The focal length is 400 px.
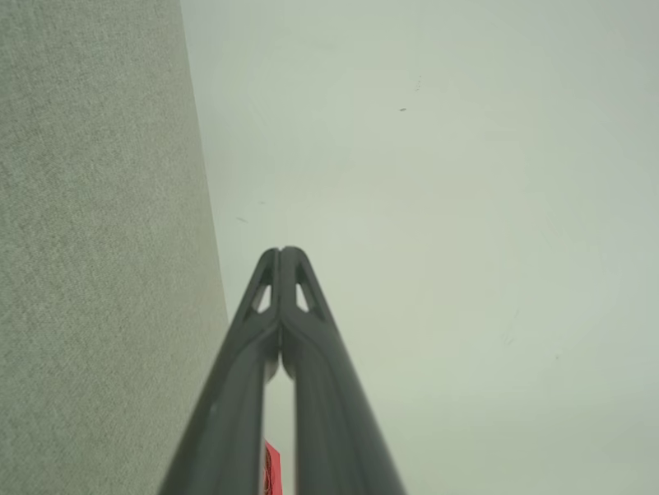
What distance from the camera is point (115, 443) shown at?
22.6 cm

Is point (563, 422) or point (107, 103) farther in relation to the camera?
point (563, 422)

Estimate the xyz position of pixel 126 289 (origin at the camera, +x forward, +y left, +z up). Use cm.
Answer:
(24.0, 12.9, -2.7)

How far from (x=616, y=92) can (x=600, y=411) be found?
509 mm

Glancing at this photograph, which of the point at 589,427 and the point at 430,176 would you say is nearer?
the point at 430,176

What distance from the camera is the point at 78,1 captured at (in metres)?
0.19

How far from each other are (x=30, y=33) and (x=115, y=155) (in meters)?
0.08

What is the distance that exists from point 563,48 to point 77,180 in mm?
521

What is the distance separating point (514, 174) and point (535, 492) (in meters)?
0.62

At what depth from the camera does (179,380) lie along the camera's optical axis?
33.4 centimetres

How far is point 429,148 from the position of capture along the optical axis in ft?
1.72

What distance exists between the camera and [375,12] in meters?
0.46

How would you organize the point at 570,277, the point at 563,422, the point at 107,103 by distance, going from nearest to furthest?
the point at 107,103
the point at 570,277
the point at 563,422

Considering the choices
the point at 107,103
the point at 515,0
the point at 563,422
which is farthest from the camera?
the point at 563,422

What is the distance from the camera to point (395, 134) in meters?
0.51

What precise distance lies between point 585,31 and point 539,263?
0.29 m

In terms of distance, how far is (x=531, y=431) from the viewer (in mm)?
724

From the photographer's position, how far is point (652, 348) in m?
0.66

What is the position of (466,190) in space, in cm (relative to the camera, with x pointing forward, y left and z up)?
(54.8, -17.8, 7.4)

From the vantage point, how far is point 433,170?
21.05 inches

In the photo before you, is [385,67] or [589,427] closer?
[385,67]

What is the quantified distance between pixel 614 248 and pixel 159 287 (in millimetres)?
601

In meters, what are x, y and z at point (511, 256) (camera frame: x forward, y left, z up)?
(0.593, -0.253, -0.013)
